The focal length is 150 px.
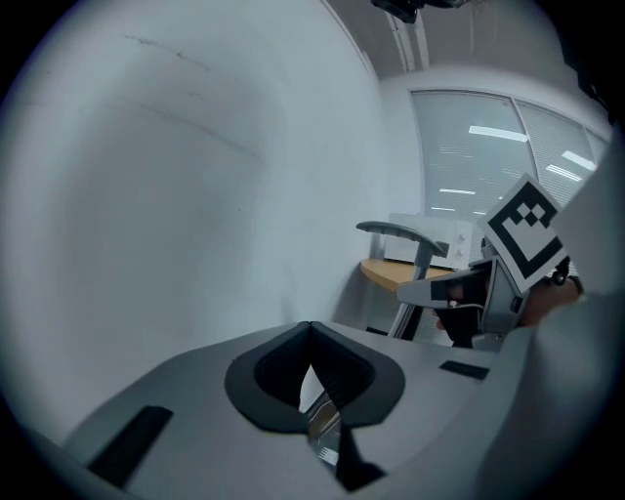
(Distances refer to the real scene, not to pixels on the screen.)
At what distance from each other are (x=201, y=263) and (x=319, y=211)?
0.268 meters

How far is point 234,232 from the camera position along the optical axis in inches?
7.18

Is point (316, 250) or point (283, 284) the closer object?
point (283, 284)

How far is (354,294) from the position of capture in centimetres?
69.1

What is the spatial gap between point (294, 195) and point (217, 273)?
187 mm

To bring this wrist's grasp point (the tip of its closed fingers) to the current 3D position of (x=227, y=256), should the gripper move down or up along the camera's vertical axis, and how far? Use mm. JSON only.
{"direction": "up", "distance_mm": 49}

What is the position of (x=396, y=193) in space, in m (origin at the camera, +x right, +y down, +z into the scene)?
(0.680, -0.475, 1.045)

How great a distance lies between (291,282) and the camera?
0.973 feet

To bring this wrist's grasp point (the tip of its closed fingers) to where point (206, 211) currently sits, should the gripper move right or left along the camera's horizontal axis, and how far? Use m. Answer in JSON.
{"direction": "left", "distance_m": 0.132}

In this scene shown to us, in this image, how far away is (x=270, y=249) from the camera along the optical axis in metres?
0.242

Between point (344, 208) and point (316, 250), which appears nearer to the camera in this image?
point (316, 250)

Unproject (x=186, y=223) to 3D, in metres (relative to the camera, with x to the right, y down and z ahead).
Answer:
(-0.140, -0.033, 0.132)

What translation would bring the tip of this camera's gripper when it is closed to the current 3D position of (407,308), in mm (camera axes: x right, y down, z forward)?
(117, 19, 57)

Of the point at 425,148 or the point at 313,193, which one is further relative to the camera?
the point at 425,148

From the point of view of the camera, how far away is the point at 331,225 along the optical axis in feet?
1.310

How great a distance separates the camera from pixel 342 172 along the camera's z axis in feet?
1.330

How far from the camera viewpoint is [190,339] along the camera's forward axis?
14.3 cm

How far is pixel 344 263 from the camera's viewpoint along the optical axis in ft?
1.703

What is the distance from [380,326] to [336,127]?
144.3cm

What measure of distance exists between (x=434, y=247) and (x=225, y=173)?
28.3 cm

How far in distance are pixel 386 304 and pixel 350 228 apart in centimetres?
96.5

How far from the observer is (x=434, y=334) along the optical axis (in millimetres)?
927

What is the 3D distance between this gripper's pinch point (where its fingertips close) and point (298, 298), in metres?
0.223

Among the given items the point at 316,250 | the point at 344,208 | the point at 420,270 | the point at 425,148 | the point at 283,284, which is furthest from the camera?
the point at 425,148

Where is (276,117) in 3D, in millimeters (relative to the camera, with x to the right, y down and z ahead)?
(-60, -227, 192)

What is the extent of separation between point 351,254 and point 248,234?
0.435 meters

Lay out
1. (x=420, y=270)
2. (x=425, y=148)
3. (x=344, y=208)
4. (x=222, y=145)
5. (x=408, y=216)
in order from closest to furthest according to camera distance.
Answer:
(x=222, y=145)
(x=420, y=270)
(x=344, y=208)
(x=408, y=216)
(x=425, y=148)
